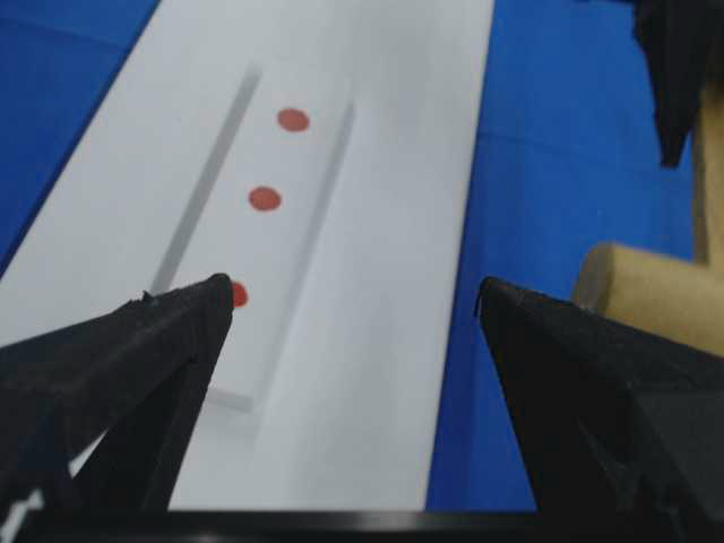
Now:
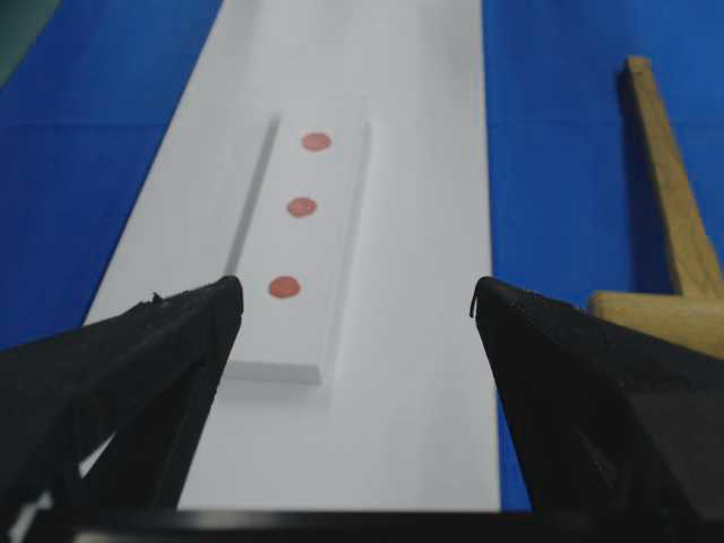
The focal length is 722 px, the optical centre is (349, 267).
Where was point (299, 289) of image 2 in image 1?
[246, 298]
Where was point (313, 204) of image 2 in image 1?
[278, 197]
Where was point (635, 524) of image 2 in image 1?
on the gripper
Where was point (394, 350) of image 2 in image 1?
[335, 384]
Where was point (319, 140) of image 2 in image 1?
[296, 119]
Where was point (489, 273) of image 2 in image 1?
[447, 313]
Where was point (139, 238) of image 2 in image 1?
[77, 190]
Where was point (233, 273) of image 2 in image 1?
[177, 257]
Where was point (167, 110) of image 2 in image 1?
[131, 33]
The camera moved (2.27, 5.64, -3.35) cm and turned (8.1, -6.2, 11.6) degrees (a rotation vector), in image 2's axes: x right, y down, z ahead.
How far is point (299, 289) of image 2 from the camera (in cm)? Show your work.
Same point in image 1: (246, 298)
Lens distortion: small
Without the rotation = (246, 298) rotated by (-8.1, 6.2, -11.6) degrees = (342, 413)
Parallax in y = 413 - 289 = 124 px
Pixels from centre = 413 - 267 = 146 px
Depth = (focal length * move down - pixels from centre * move ahead) / parallax = (722 * 5.64 - 146 * (-3.35)) / 124 = (4072.08 - (-489.1)) / 124 = 4561.18 / 124 = 36.8 cm
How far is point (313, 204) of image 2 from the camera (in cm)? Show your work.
Same point in image 1: (278, 197)
Lens distortion: small
Without the rotation = (278, 197) rotated by (-8.1, 6.2, -11.6) degrees = (354, 307)
Parallax in y = 307 - 204 = 103 px
Pixels from centre = 307 - 267 = 40 px
Depth = (focal length * move down - pixels from centre * move ahead) / parallax = (722 * 5.64 - 40 * (-3.35)) / 103 = (4072.08 - (-134)) / 103 = 4206.08 / 103 = 40.8 cm
